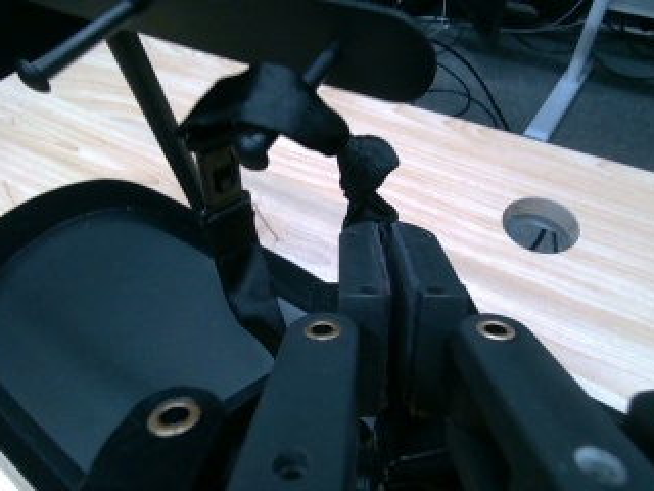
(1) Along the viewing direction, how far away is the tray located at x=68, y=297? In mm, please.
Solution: 296 mm
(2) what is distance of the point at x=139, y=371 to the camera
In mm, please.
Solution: 258 mm
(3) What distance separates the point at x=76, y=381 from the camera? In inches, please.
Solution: 10.2 in
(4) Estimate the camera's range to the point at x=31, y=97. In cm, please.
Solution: 46.1 cm
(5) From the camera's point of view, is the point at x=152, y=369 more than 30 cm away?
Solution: No
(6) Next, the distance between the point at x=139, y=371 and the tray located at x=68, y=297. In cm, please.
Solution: 8.2 cm
